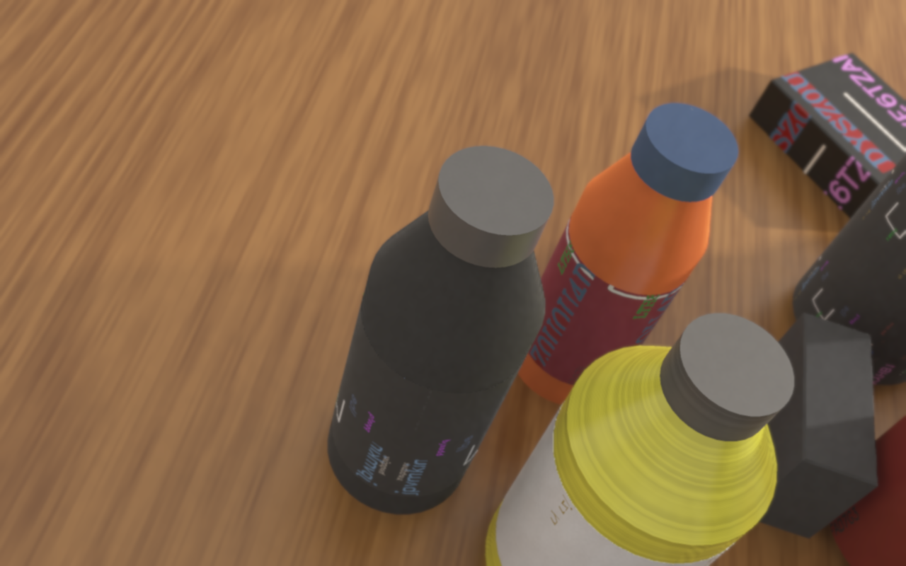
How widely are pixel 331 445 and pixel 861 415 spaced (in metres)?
0.189

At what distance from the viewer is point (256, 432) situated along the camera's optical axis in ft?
1.127

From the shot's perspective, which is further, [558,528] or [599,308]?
[599,308]

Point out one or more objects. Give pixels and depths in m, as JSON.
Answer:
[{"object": "bottle", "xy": [629, 245], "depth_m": 0.309}]

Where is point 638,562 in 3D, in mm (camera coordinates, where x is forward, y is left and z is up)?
(263, -50, -76)

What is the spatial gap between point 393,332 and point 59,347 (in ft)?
0.498

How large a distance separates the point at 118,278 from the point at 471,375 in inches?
6.74

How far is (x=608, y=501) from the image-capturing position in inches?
9.94

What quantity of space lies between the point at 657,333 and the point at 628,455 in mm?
169

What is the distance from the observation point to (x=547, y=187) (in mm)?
247

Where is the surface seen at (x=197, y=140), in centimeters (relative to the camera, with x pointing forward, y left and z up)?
(42.0, 11.1, 6.2)

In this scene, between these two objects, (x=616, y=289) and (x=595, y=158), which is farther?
(x=595, y=158)

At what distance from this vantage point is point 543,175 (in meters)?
0.249

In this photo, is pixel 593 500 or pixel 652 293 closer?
pixel 593 500

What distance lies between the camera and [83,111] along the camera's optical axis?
416mm

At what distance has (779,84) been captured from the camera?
1.622 ft

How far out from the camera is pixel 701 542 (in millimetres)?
252

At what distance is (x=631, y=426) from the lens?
25.0 centimetres
